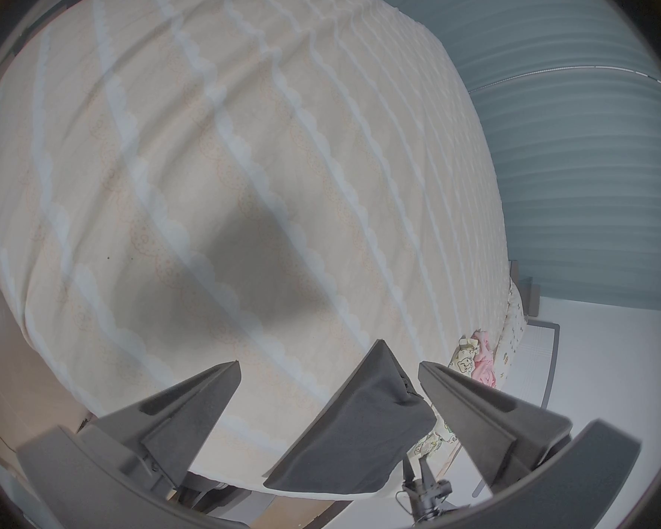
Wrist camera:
Measured from the camera, pixel (449, 318) sits behind pixel (254, 383) by 23 cm.
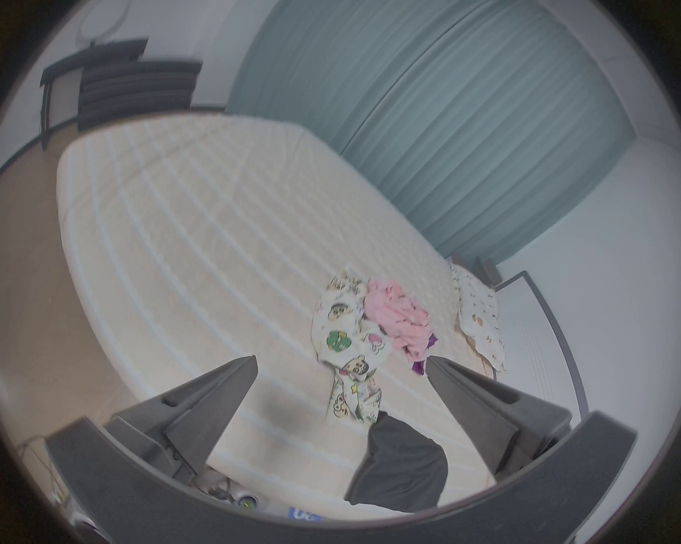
Measured from the camera, pixel (480, 158) sits behind pixel (349, 332) by 68 cm.
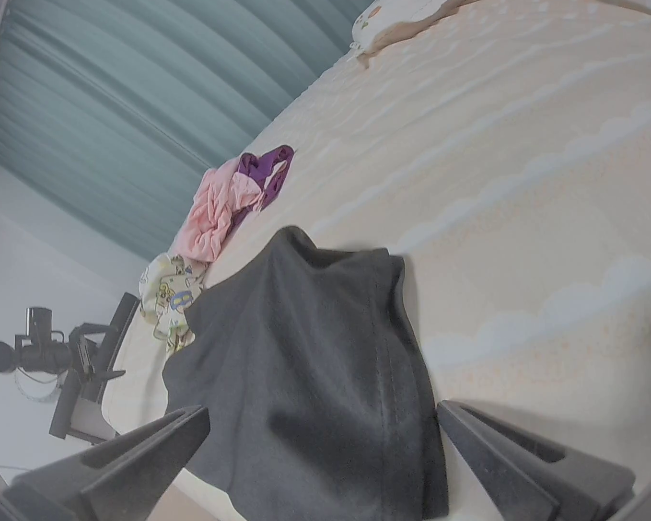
Measured from the camera, pixel (145, 229) sits behind pixel (115, 160) by 57 cm.
